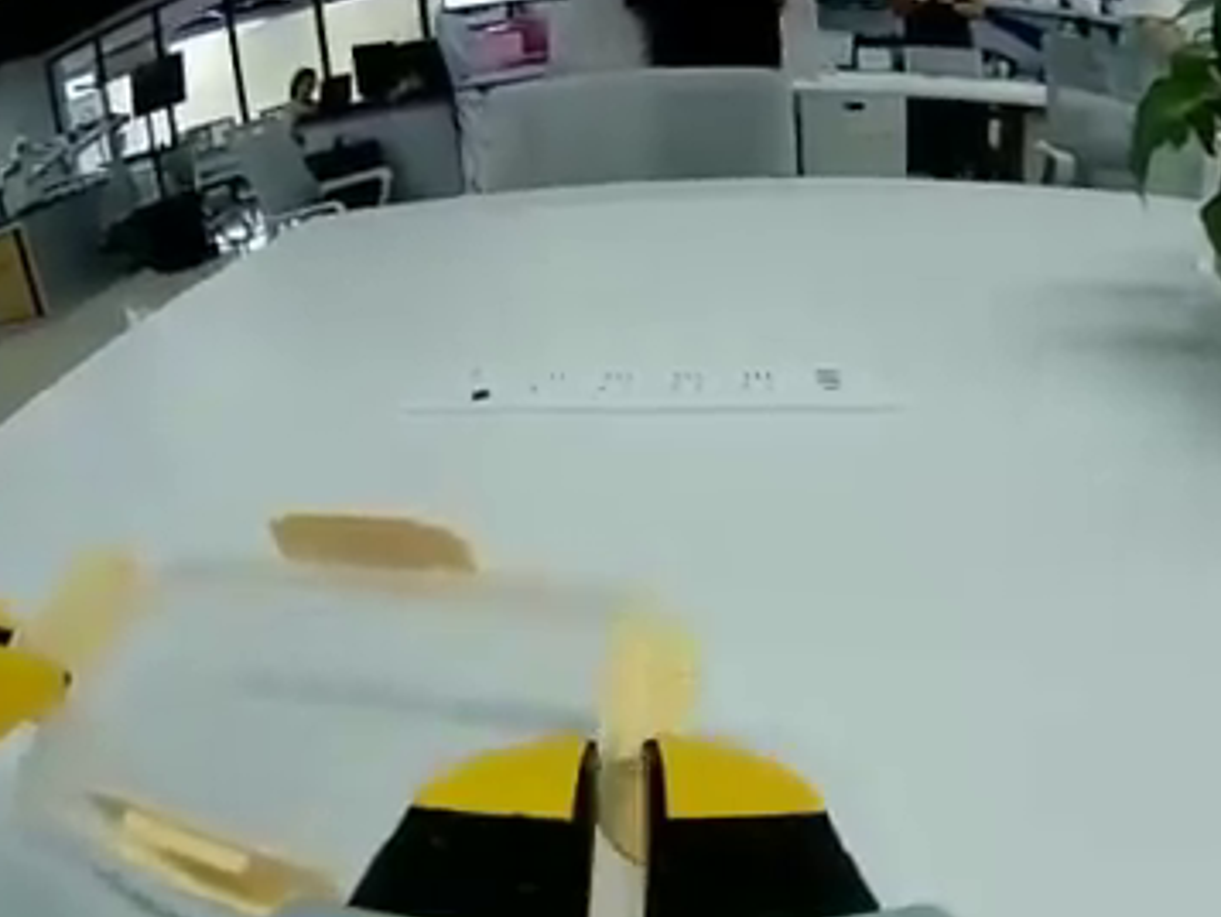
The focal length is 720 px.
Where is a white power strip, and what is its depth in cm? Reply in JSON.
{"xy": [767, 384], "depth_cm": 42.2}
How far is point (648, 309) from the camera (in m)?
0.55
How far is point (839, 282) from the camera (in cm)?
56.6
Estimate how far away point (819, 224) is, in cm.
72.8
